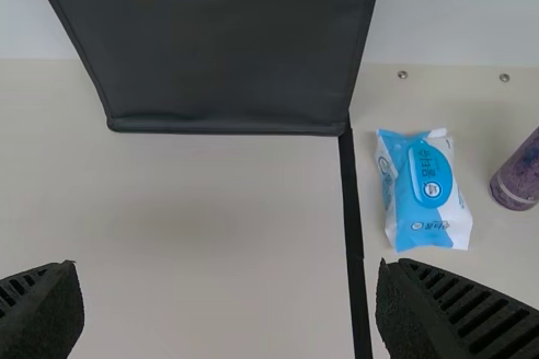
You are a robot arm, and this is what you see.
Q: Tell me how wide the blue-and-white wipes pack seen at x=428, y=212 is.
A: 2.9 inches.
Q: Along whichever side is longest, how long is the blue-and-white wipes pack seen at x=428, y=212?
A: 4.9 inches.
